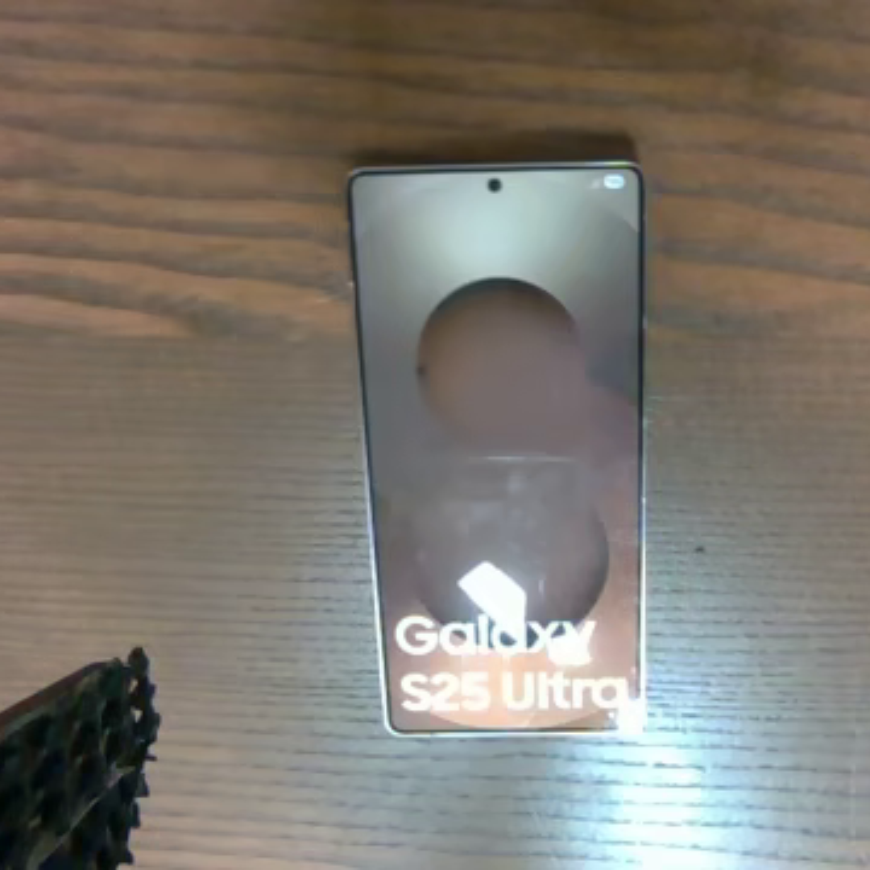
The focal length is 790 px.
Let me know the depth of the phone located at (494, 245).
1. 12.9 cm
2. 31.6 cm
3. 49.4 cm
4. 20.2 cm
4
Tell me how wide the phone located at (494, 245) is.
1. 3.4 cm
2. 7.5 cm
2
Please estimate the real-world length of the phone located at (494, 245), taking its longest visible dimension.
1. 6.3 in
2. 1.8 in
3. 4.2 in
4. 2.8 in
1
